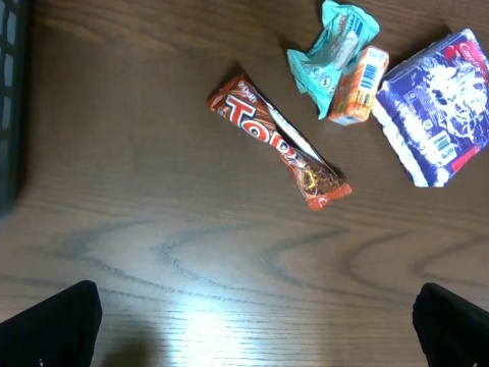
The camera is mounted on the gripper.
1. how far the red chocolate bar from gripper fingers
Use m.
0.263 m
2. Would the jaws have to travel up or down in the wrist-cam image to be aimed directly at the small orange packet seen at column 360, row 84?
up
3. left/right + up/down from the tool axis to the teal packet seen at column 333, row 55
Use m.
0.080 m to the right and 0.042 m up
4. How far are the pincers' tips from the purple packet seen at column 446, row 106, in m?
0.328 m
